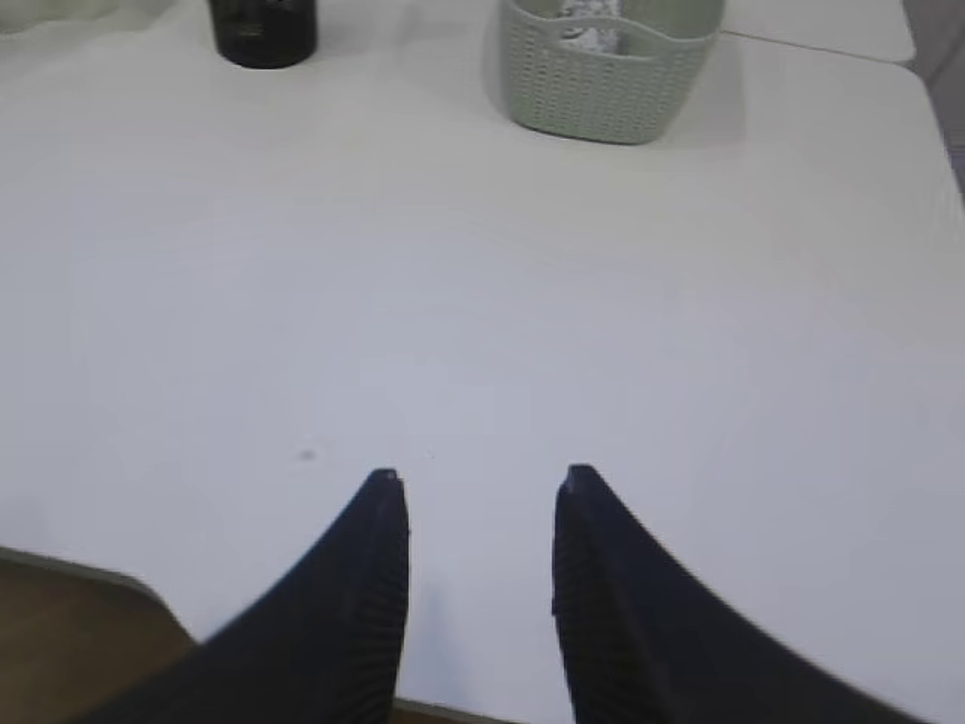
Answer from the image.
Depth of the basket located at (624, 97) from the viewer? 50.8 centimetres.
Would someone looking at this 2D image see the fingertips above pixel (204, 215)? No.
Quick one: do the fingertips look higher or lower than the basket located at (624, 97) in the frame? Lower.
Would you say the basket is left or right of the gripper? Right.
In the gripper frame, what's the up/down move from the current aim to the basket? Up: 1.0 centimetres.
